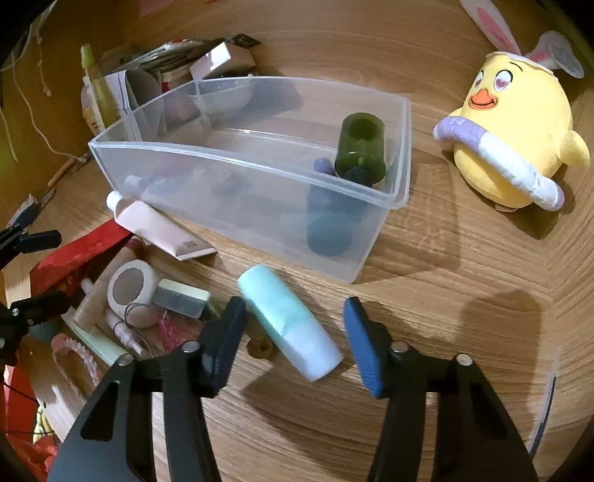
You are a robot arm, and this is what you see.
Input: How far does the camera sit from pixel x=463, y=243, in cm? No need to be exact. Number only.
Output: 15
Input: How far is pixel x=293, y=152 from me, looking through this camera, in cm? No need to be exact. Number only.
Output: 23
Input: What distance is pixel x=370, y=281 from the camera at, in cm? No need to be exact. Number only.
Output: 14
